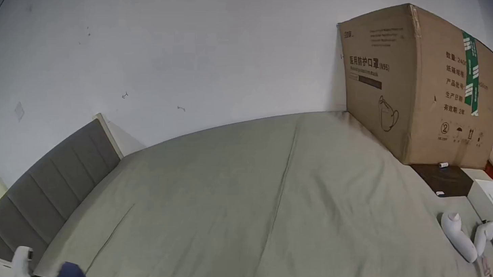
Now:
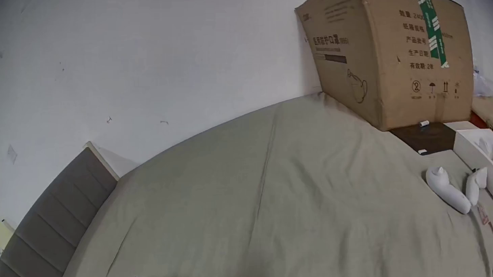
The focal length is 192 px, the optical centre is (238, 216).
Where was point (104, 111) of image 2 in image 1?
[122, 84]
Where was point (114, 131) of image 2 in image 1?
[127, 108]
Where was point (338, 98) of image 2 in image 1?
[363, 121]
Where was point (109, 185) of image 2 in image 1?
[112, 162]
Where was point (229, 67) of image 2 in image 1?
[259, 67]
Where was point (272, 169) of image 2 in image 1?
[292, 181]
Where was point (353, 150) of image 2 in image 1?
[375, 178]
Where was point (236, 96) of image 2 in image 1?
[260, 98]
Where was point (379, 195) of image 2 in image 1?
[396, 230]
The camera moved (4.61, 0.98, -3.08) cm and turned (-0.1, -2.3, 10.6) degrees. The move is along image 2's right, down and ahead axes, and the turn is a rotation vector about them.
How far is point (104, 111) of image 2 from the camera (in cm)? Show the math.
In image 1: (122, 84)
Lens distortion: too large to triangulate
Estimated depth ≈ 91.5 cm
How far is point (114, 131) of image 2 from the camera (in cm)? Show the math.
In image 1: (127, 108)
Lens distortion: too large to triangulate
Estimated depth ≈ 102.8 cm
